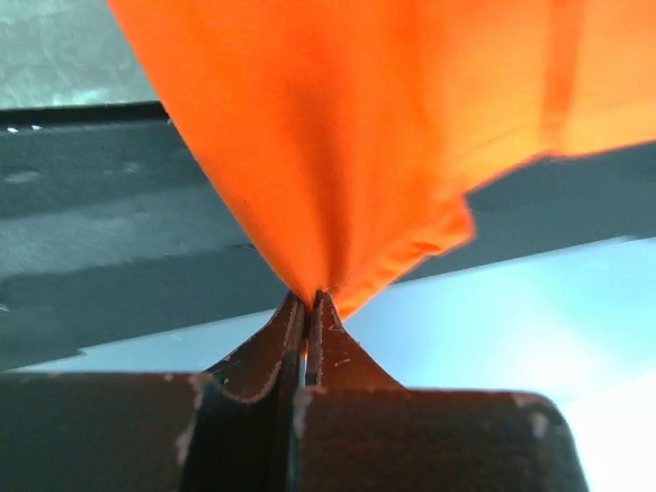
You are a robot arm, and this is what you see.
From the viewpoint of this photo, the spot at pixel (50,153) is 0.143 meters away.
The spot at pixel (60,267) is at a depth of 0.175 meters.
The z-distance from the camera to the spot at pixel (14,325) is 0.190 meters.
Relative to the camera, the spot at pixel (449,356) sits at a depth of 0.355 meters.
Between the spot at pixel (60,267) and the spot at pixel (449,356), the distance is 0.284 meters.
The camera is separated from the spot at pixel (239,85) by 0.139 meters.
